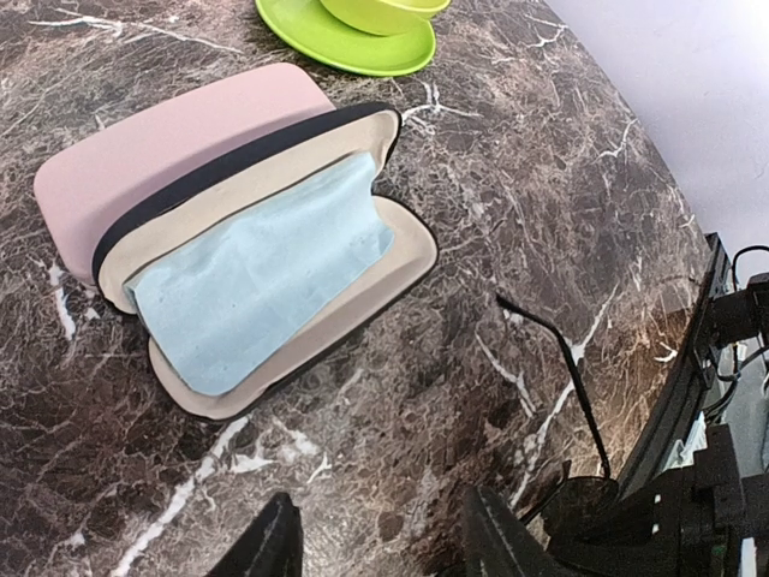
aim check on the light blue cloth at (225, 299), tolerance 4 centimetres
A: No
B: Yes
=> A
What left-right and up-down translation of the end effector aligns it with the green plate at (303, 23), leaving depth alone?
A: right: 5.7 centimetres / down: 16.3 centimetres
B: right: 5.7 centimetres / up: 16.3 centimetres
C: left: 5.7 centimetres / up: 16.3 centimetres
D: left: 5.7 centimetres / down: 16.3 centimetres
=> C
Gripper needs to go left or right to reach the pink case at (111, 171)?
A: left
B: right
=> A
how far ahead of the gripper tips is the pink case at (111, 171) along its axis
A: 10.2 centimetres
B: 6.3 centimetres
=> A
camera view, up or down, to get the fingers pointed at the pink case at (111, 171)
A: down
B: up
=> B
how far ahead along the gripper direction is the green plate at (303, 23)
A: 14.7 centimetres
B: 25.6 centimetres
C: 8.4 centimetres
=> B
Report the depth value at the light blue cloth at (225, 299).
A: 9.7 centimetres
B: 32.4 centimetres
C: 59.0 centimetres
D: 17.8 centimetres
=> D
